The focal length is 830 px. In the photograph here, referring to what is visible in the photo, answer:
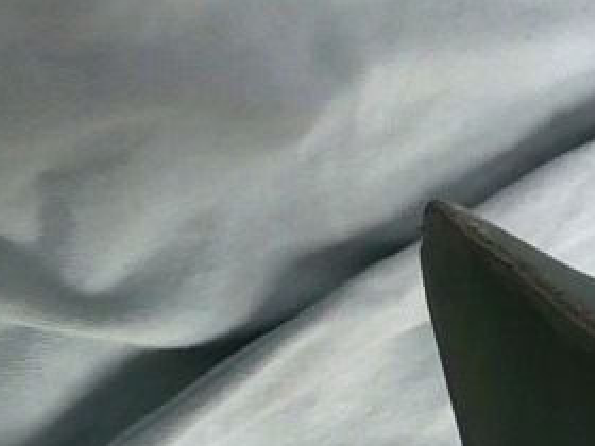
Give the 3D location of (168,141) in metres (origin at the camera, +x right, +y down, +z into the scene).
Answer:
(-0.024, -0.015, 0.156)

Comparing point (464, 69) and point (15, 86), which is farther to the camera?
point (464, 69)

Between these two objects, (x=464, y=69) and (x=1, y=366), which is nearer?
(x=1, y=366)

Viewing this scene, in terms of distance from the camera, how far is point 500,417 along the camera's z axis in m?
0.121

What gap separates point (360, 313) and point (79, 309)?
68mm

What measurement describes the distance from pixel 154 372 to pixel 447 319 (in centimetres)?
7.2

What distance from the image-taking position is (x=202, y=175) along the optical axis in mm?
164

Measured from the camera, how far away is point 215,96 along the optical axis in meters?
0.156

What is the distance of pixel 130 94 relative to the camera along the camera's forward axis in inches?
5.78

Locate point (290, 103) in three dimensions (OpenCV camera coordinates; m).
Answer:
(-0.002, -0.024, 0.165)

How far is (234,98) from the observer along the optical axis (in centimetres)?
15.8

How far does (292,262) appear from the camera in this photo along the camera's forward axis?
0.188 meters

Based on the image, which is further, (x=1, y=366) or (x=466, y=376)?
(x=1, y=366)

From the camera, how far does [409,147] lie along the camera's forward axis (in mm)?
188

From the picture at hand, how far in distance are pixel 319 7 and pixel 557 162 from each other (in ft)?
0.268

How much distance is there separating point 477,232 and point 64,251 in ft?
0.249

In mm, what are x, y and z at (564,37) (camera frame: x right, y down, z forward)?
(60, -42, 194)

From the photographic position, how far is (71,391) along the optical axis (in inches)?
6.90

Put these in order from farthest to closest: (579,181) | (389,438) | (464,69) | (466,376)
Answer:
(389,438), (579,181), (464,69), (466,376)

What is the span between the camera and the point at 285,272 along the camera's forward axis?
7.44 inches

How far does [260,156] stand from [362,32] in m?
0.032

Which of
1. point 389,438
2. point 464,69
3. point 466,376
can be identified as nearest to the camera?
point 466,376

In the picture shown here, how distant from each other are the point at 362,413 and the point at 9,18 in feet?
0.468
